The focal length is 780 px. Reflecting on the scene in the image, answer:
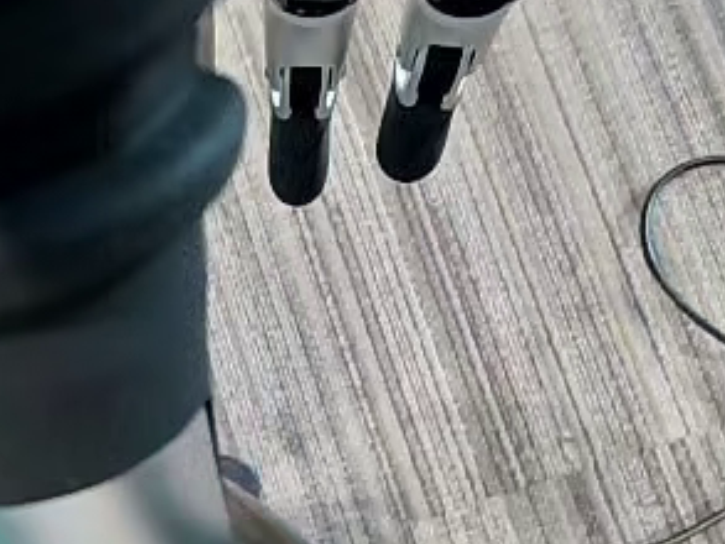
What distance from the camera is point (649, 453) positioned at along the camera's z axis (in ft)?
1.860

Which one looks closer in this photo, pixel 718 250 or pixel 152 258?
pixel 152 258

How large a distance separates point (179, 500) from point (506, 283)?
523mm

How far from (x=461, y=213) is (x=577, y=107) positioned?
0.380ft

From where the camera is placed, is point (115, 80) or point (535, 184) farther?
point (535, 184)

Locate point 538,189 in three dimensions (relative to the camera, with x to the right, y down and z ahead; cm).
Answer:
(12.1, -5.6, 60.1)

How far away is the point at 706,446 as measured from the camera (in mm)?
574

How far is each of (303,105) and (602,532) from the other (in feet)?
1.546

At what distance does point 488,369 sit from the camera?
22.11 inches

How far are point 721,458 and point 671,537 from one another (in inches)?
2.59

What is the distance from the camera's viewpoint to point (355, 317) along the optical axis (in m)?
0.557

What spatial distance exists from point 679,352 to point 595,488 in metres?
0.113

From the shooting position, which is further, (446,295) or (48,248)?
(446,295)

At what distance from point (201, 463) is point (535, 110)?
22.62 inches

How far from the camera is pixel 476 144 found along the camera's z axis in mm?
603

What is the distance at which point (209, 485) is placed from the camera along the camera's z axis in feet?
0.247

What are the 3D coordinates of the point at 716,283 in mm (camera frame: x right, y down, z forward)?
(243, 12, 605)

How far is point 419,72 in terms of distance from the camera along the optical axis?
0.176 metres

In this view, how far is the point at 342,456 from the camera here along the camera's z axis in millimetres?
530

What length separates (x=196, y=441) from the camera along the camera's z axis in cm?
7.3

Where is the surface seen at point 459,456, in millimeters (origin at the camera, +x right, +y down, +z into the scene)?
(66, 127, 543)
